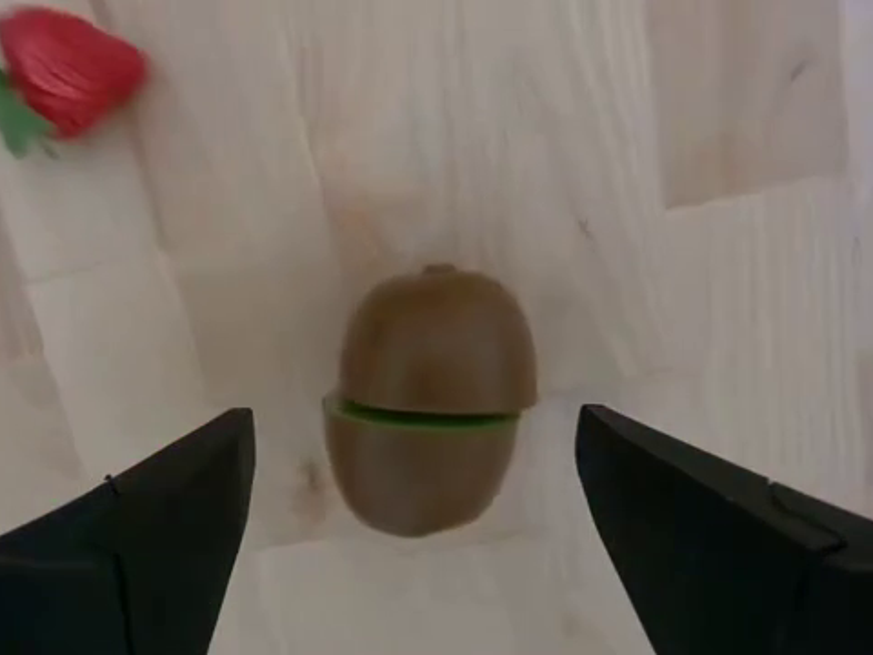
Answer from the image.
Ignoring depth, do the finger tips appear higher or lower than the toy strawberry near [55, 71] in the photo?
lower

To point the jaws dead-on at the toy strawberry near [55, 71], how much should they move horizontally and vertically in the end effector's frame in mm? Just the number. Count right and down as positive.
[-82, -64]

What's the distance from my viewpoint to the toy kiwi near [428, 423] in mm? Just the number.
138

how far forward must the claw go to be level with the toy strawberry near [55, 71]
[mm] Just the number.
55

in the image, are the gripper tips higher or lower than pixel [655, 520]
higher

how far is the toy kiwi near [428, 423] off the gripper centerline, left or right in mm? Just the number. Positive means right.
6

